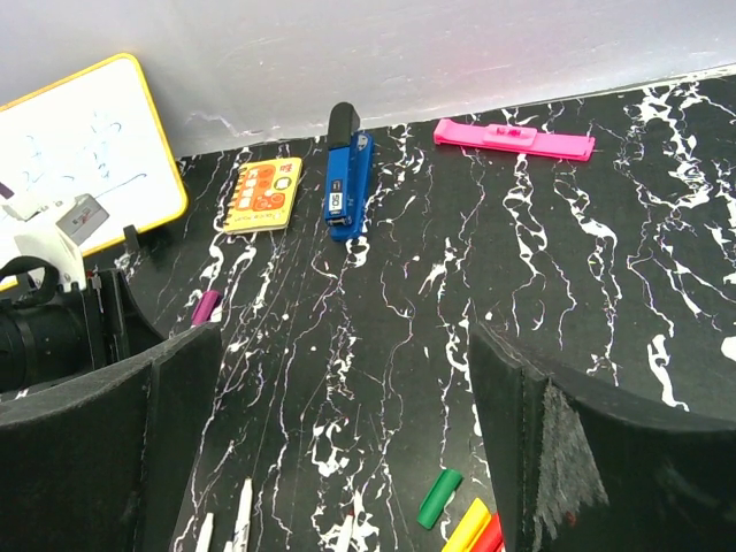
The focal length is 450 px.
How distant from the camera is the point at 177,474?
0.11 metres

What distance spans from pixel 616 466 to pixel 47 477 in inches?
3.24

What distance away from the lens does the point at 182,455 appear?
11.4cm

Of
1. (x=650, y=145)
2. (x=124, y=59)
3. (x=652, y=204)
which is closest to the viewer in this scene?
(x=652, y=204)

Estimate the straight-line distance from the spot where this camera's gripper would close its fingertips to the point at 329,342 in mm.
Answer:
259

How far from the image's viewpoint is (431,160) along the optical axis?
1.600 ft

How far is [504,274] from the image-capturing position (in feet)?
1.28

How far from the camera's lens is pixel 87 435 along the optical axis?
0.07 m

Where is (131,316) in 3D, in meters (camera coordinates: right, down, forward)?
(-0.193, 0.030, 0.365)

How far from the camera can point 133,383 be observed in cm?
9.0

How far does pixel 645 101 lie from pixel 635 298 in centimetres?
22.6

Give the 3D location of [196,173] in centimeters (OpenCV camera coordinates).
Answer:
(-23.1, -14.4, 60.4)

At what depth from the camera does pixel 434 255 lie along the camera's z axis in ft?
1.38

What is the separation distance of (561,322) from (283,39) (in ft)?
1.35

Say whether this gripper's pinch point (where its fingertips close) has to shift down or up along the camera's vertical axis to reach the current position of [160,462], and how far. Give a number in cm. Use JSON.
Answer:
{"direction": "down", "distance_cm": 2.5}

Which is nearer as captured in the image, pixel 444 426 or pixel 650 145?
pixel 444 426

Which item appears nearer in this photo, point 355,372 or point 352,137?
point 355,372

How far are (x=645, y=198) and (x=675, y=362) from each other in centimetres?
15.1

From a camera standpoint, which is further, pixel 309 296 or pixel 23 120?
pixel 23 120

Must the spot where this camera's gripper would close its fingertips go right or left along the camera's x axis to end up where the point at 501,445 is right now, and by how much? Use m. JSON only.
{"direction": "right", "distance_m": 0.042}

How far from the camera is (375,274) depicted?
0.43m

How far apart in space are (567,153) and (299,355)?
0.32 meters

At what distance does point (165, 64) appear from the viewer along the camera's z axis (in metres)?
0.55

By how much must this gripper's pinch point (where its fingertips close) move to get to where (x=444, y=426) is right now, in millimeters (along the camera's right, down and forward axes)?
(64, 92, 187)

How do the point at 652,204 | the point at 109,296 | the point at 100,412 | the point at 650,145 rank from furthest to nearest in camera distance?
1. the point at 650,145
2. the point at 652,204
3. the point at 109,296
4. the point at 100,412

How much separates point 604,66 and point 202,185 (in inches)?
19.07

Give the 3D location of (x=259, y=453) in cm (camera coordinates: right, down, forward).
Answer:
(-8.9, 14.1, 36.7)
